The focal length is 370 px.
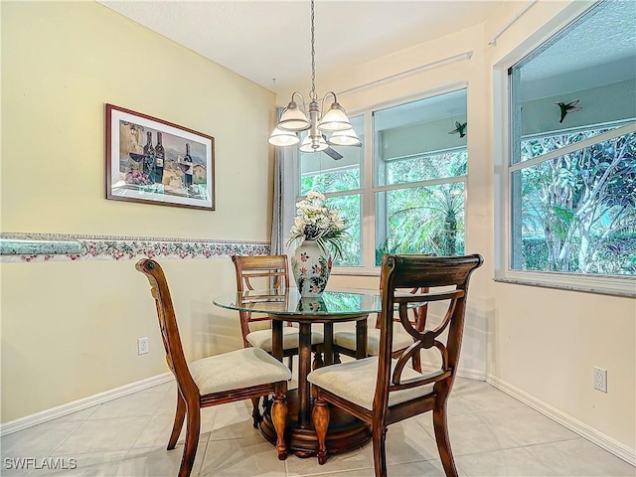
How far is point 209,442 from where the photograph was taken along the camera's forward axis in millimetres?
1851

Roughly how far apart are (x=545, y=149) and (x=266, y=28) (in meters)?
2.16

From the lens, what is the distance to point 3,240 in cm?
72

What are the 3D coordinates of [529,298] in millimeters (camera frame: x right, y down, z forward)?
(1353, 385, 2342)

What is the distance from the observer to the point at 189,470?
1.46 meters

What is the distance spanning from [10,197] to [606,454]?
332 cm

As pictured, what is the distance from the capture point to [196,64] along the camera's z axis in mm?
3080

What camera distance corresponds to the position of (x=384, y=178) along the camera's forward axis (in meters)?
3.42

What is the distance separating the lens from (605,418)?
180cm

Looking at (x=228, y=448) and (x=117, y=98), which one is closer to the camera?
(x=228, y=448)

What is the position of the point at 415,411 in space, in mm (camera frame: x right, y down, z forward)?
(383, 679, 1432)

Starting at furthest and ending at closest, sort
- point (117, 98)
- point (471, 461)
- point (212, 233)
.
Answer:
point (212, 233) → point (117, 98) → point (471, 461)

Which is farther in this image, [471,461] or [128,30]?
[128,30]

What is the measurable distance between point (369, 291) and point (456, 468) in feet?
3.62

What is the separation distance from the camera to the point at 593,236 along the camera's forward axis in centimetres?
201

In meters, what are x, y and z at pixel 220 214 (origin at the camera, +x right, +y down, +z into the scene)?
(-0.88, -0.22, 3.28)

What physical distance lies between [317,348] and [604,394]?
4.85 feet

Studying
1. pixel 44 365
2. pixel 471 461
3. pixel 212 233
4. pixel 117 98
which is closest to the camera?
pixel 471 461

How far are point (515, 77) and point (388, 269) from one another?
7.59ft

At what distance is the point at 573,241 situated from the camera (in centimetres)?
214

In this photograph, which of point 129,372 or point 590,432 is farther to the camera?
point 129,372

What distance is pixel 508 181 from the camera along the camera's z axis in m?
2.69

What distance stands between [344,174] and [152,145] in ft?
5.79
